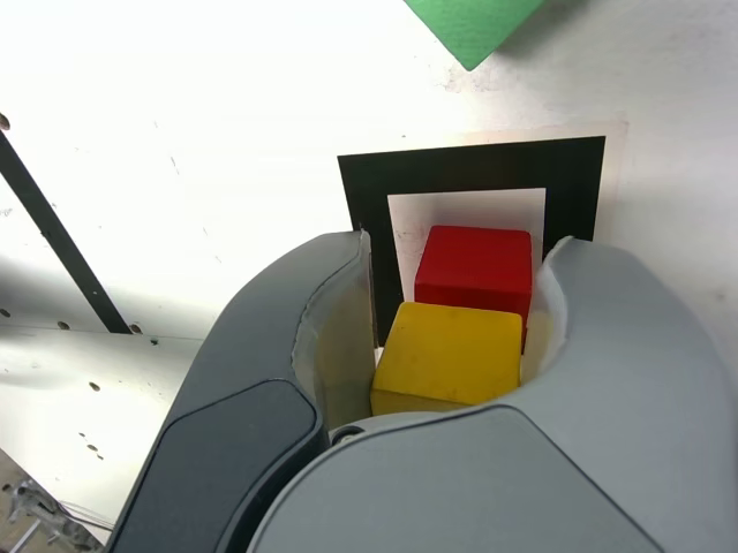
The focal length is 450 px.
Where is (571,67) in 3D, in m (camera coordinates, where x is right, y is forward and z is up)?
(0.065, 0.142, 0.067)

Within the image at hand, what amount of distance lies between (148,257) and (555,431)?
0.784 feet

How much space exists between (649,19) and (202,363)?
15.2cm

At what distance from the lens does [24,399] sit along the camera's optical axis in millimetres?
401

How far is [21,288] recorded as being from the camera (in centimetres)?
29.7

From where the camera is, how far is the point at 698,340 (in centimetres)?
7.2

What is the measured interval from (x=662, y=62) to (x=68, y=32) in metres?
0.22

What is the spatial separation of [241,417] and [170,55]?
0.16 metres

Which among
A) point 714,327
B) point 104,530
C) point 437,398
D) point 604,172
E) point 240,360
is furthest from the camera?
point 104,530

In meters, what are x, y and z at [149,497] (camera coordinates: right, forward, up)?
(-0.030, 0.062, -0.030)

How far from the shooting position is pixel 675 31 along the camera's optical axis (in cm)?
13.0

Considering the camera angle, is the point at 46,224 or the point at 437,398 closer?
the point at 437,398

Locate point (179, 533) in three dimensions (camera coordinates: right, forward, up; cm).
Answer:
(-2.4, 5.7, -3.3)

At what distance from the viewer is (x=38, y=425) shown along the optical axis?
1.411ft

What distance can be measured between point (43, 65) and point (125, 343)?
179mm

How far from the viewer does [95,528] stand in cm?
58.9

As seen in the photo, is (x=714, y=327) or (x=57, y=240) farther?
(x=57, y=240)

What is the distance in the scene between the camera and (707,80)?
0.441 feet

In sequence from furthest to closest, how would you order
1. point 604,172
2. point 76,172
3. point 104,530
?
point 104,530 → point 76,172 → point 604,172

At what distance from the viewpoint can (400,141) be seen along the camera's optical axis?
0.559 ft

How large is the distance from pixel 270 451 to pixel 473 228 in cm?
13.9

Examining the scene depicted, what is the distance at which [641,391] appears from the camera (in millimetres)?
63

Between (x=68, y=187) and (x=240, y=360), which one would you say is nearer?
(x=240, y=360)
